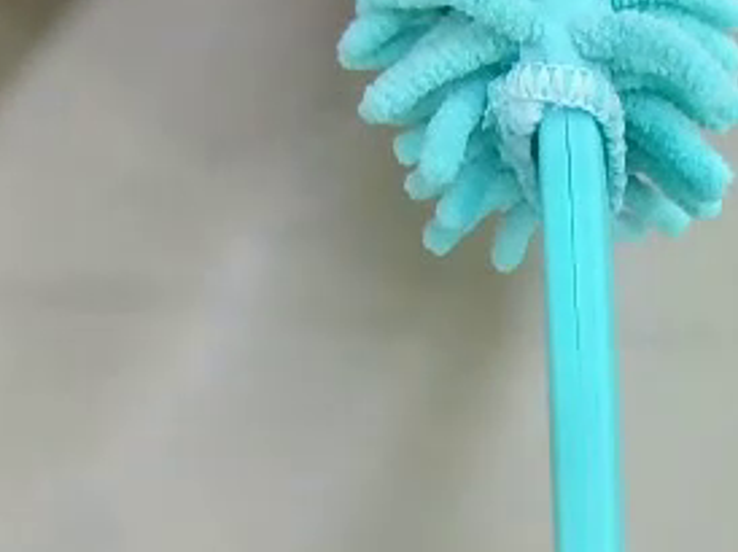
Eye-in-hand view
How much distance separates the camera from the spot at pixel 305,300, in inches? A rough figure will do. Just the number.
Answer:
12
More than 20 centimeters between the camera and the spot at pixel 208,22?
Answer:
yep
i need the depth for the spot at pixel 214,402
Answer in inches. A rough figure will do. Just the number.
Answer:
12
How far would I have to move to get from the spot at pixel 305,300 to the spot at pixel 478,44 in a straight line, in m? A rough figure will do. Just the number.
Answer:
0.18
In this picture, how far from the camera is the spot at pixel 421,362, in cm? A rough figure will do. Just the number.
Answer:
31
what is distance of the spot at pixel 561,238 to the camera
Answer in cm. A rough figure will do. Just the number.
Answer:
13
